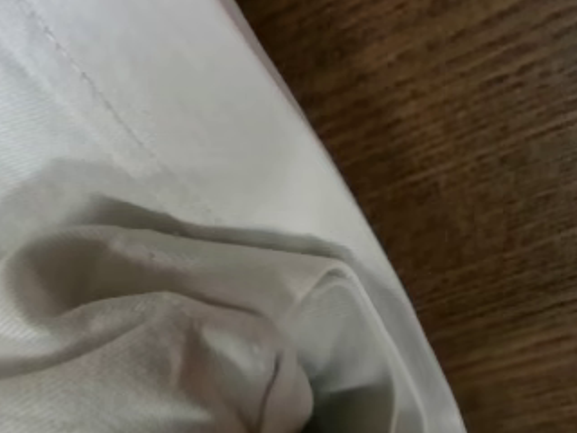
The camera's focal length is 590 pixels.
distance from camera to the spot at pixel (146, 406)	9.2 cm
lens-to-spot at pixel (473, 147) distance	8.0 cm
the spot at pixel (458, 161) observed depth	8.1 cm
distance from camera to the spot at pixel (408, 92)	7.7 cm
